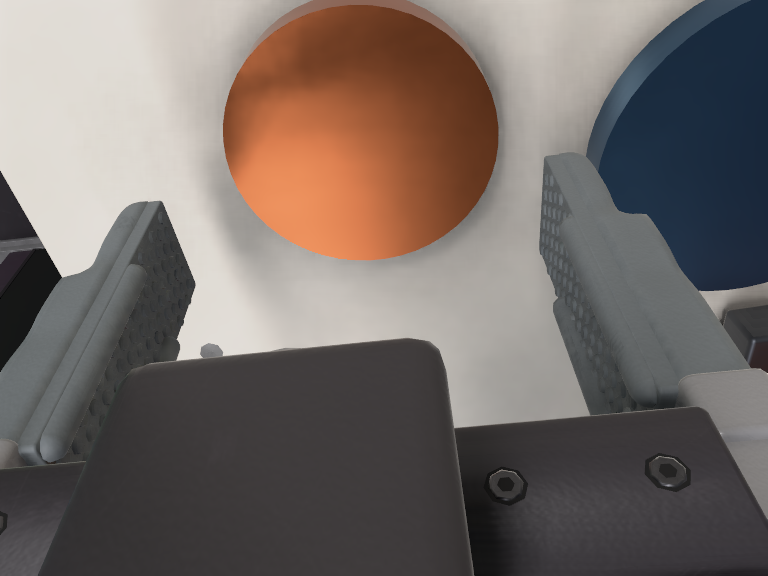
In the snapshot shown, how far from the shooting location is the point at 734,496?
63 millimetres

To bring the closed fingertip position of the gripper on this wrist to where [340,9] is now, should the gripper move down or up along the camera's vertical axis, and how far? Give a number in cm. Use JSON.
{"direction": "up", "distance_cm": 5.0}

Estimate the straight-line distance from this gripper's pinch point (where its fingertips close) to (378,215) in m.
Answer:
0.03

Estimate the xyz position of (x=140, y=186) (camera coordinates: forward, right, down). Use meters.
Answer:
(0.187, -0.076, -0.032)

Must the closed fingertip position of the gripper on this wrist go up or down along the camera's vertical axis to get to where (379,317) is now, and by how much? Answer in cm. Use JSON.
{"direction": "down", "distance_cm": 2.8}

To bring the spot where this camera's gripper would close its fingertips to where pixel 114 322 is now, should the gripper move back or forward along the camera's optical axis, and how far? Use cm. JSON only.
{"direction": "back", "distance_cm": 4.0}

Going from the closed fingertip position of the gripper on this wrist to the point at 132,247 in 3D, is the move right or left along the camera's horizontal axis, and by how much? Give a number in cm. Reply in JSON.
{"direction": "left", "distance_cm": 4.9}

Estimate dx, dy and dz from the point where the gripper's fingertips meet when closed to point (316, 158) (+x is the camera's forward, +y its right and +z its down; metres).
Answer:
(0.012, -0.012, -0.020)

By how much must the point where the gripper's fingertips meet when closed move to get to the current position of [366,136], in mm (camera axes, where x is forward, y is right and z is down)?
(8, 2, -25)

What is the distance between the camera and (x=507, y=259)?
0.681 ft

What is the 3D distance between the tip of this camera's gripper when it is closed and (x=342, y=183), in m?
0.02

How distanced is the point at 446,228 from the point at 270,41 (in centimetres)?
7.3

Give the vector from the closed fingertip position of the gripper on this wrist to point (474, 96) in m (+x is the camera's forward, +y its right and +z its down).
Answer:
(0.001, 0.031, -0.034)

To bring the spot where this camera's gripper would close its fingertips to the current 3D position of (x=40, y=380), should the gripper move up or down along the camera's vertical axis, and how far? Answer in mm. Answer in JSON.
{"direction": "down", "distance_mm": 33}

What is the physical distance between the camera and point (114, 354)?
11.9 cm

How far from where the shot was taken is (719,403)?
0.270ft

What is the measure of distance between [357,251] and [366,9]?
0.07 m

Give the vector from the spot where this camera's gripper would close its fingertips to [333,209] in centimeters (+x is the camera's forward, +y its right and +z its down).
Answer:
(2.2, -0.8, -0.7)

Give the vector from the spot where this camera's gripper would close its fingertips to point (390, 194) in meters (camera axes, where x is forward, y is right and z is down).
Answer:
(0.020, 0.009, -0.011)

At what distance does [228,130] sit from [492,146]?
0.07 m
